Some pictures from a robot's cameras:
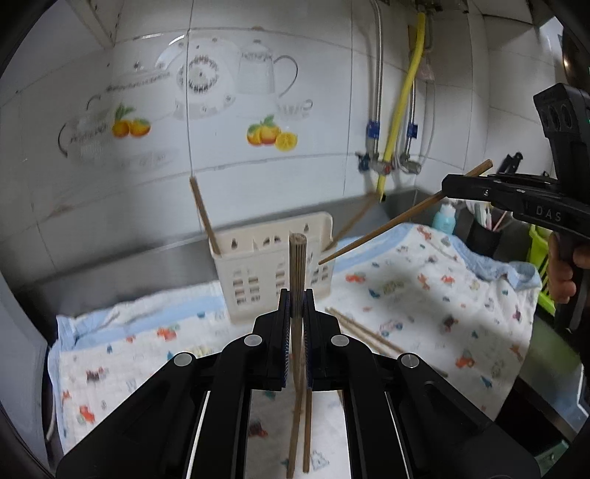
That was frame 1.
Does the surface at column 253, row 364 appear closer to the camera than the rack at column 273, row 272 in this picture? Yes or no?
yes
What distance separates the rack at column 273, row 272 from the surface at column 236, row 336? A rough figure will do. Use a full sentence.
The rack at column 273, row 272 and the surface at column 236, row 336 sit about 12 cm from each other.
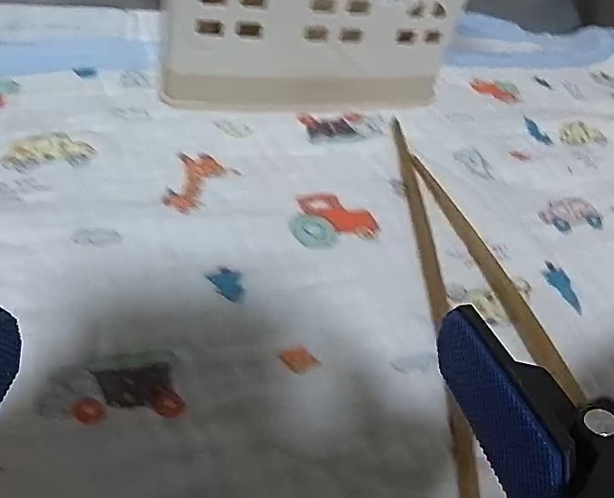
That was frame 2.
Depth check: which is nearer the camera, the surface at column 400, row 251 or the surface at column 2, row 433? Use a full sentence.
Between the surface at column 2, row 433 and the surface at column 400, row 251, the nearer to the camera turns out to be the surface at column 2, row 433.
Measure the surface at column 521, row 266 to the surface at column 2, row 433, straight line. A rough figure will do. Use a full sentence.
The distance separating the surface at column 521, row 266 and the surface at column 2, row 433 is roughly 25 cm.
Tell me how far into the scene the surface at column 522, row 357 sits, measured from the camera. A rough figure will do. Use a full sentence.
In camera coordinates, the surface at column 522, row 357 has a depth of 23 cm.
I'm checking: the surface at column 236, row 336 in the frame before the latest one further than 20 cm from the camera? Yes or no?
yes
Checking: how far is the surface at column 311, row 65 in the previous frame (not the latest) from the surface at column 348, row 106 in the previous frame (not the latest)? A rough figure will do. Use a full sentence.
The surface at column 348, row 106 in the previous frame (not the latest) lies at a distance from the surface at column 311, row 65 in the previous frame (not the latest) of about 13 cm.
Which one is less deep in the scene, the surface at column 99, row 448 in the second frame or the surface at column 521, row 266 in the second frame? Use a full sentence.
Between the surface at column 99, row 448 in the second frame and the surface at column 521, row 266 in the second frame, the one closer to the camera is the surface at column 99, row 448 in the second frame.
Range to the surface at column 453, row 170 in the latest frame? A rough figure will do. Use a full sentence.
The surface at column 453, row 170 in the latest frame lies at roughly 31 cm from the camera.
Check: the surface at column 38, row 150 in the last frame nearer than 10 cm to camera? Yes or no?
no
